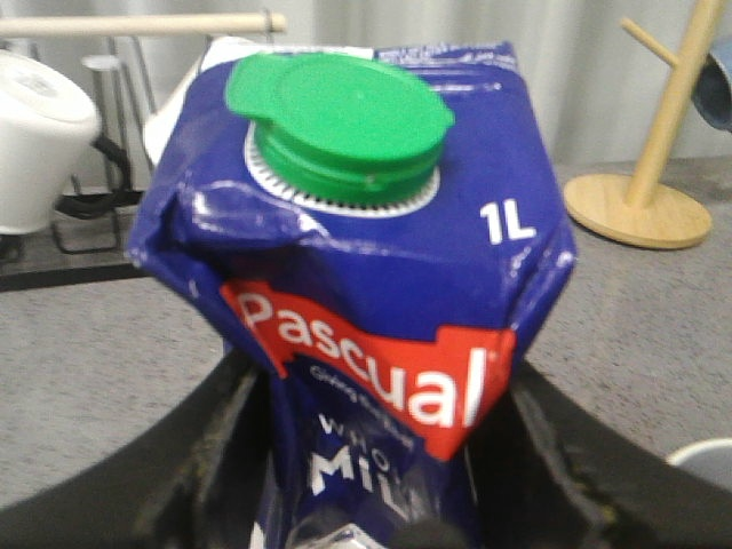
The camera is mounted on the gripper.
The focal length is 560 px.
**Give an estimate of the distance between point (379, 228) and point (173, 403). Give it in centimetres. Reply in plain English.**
It comes to 28.1cm.

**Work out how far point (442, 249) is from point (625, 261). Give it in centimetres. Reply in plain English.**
Roughly 43.2cm.

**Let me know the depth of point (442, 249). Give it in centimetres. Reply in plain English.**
Approximately 7.3cm.

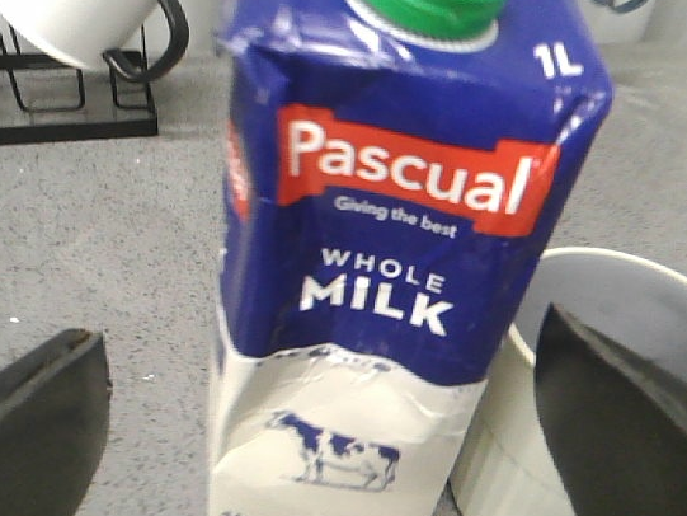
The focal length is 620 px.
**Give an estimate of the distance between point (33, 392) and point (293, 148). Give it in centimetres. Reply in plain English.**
It comes to 6.1cm.

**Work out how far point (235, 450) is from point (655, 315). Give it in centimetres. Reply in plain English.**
Roughly 15.7cm.

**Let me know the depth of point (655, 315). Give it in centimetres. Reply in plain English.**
Approximately 23.1cm.

